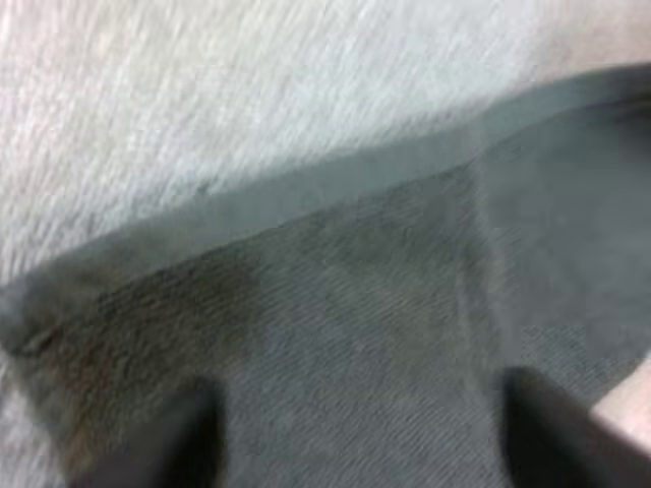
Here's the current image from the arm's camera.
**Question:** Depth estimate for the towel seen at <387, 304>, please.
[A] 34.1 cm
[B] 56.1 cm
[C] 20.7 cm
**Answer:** C

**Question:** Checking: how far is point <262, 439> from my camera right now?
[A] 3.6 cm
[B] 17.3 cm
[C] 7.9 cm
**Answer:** B

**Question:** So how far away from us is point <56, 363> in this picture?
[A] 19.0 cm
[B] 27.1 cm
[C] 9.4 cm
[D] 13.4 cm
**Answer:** D

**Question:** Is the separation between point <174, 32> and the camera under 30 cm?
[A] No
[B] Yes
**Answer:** B

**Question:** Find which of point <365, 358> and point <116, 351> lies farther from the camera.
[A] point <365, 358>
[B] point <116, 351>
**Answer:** A

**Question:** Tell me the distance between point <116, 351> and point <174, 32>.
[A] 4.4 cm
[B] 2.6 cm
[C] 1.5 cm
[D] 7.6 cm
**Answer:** D

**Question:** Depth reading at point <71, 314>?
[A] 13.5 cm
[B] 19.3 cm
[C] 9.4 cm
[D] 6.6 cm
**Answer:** A

